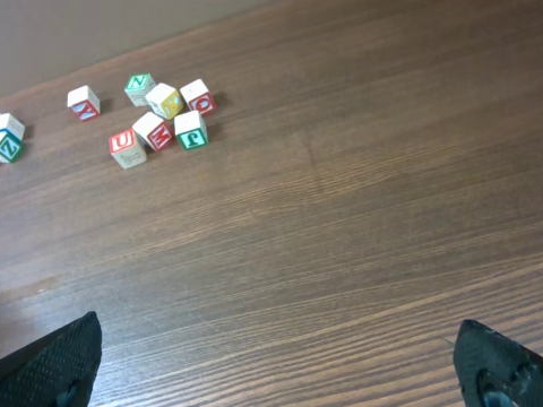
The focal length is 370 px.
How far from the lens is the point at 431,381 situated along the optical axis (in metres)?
0.263

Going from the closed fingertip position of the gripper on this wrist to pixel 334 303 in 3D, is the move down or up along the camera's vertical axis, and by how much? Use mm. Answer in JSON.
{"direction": "down", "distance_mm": 50}

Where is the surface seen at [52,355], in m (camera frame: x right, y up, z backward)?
(-0.045, -0.032, -0.076)

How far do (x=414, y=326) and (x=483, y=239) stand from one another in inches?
3.88

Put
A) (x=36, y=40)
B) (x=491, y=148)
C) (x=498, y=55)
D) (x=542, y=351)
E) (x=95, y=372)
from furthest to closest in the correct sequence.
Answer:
(x=36, y=40)
(x=498, y=55)
(x=491, y=148)
(x=542, y=351)
(x=95, y=372)

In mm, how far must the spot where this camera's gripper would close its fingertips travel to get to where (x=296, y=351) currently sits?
218

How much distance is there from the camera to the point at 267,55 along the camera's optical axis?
0.508 m

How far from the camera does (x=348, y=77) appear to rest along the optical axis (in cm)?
45.0

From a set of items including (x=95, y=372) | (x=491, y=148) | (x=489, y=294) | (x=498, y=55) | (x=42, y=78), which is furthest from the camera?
(x=42, y=78)

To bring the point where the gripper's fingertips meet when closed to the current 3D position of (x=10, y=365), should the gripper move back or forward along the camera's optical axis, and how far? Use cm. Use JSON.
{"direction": "back", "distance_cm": 2.7}

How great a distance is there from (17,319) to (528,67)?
1.982ft

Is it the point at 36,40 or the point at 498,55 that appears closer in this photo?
the point at 498,55

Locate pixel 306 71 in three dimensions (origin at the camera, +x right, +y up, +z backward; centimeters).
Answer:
(4.5, 17.0, -47.3)

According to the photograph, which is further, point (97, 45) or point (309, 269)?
point (97, 45)

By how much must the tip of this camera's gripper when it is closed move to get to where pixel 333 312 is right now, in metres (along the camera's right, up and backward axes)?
(0.050, -0.056, -0.211)

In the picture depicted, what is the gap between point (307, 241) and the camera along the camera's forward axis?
13.58 inches

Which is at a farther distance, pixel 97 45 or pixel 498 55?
pixel 97 45

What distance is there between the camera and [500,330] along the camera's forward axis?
27.0 cm

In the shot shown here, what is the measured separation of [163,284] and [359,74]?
333mm

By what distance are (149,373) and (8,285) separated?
20.5cm

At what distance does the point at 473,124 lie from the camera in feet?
1.224

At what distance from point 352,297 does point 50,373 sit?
263 millimetres

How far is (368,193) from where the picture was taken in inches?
14.07

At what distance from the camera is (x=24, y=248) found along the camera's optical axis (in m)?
0.417

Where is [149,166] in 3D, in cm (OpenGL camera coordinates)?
(-14.6, 4.4, -44.3)

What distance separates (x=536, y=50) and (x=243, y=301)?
42.7 centimetres

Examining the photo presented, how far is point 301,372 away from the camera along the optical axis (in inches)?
11.28
